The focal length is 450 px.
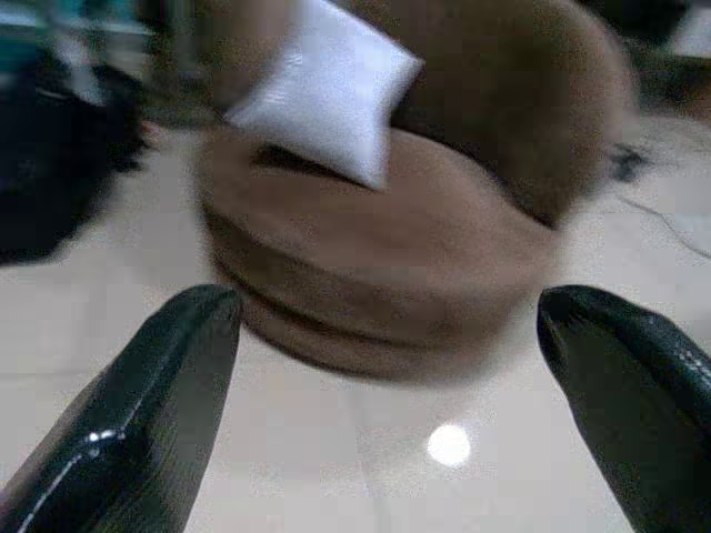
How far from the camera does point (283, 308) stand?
818 mm

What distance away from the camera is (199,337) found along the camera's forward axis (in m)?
0.076

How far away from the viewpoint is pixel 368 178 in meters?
0.784

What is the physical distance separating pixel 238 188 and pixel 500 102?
0.544 m

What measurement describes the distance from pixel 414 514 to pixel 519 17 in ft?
3.082

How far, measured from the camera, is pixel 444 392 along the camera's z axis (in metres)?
0.933

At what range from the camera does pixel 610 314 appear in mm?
79

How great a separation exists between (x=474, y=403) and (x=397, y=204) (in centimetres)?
44.7

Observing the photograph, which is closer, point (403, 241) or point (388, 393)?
point (403, 241)

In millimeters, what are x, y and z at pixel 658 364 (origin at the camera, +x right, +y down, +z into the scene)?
(45, 15, 67)

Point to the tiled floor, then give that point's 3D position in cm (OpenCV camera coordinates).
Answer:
(368, 466), at (2.5, 36.1, 79.8)

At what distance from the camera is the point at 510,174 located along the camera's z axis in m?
0.880

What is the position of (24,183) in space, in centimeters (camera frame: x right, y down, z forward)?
(-67.6, -16.2, 93.3)

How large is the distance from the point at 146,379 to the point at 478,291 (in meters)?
0.719

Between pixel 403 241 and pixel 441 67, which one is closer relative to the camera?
pixel 403 241

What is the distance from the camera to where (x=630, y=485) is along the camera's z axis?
7.7cm

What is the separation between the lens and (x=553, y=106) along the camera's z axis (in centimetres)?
81.9
